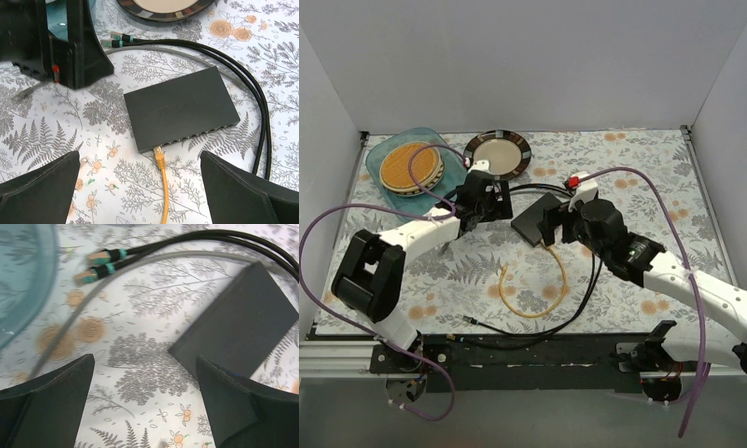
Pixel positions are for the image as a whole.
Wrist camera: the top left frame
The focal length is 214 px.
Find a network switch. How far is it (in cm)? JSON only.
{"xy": [182, 108], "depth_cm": 33.2}
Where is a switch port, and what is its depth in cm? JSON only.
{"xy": [156, 146], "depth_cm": 32.4}
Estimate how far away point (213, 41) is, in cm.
38.9
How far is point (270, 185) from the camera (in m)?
0.087
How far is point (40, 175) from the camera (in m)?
0.098
